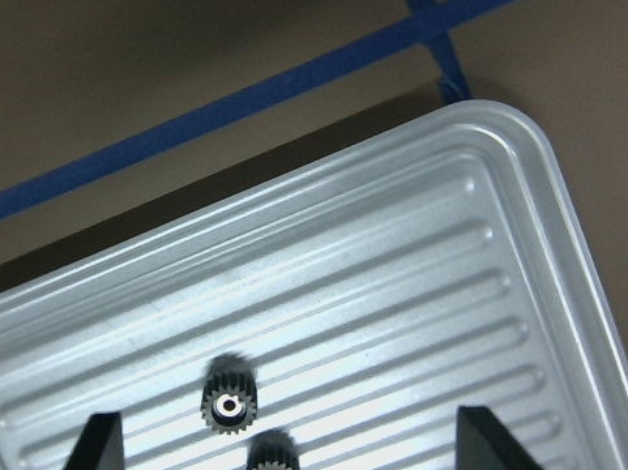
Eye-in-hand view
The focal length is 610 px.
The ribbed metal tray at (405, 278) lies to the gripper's right.
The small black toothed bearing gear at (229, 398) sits twenty-four centimetres from the camera.
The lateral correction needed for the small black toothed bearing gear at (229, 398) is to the left.
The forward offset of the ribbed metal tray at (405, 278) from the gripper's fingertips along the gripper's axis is seven centimetres.
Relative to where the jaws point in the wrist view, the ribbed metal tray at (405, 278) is two centimetres up.
